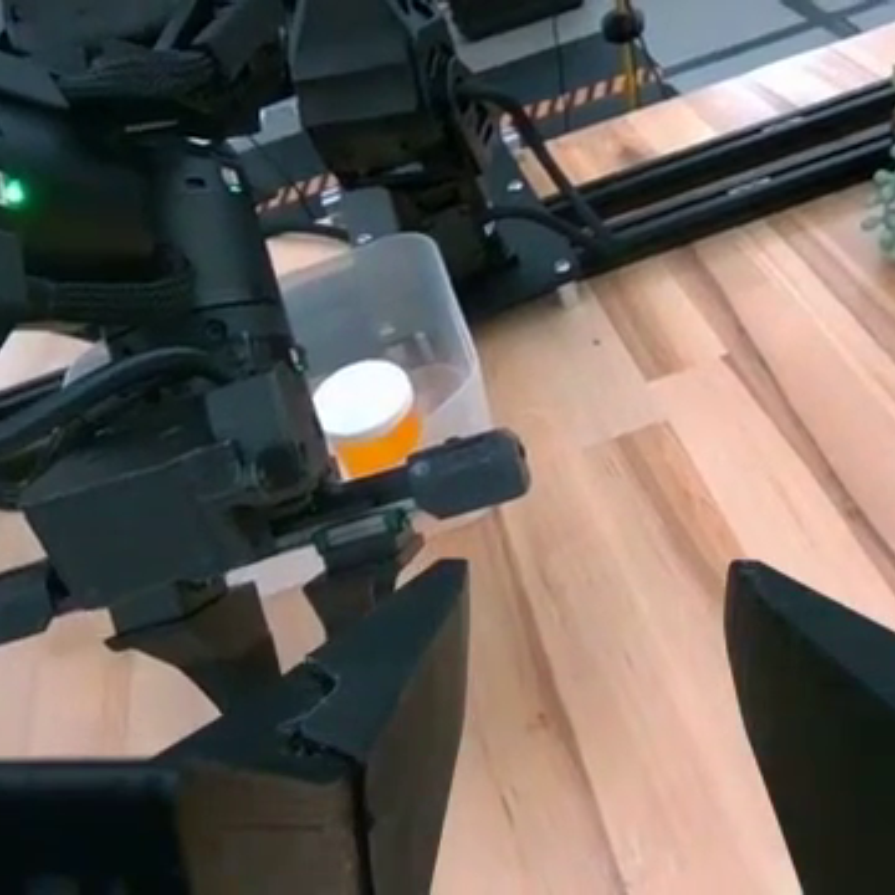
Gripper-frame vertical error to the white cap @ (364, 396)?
down by 4.5 centimeters
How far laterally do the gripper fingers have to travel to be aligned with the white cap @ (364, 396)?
left by 8.4 centimeters
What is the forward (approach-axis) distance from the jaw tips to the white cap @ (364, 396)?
24.1 centimeters
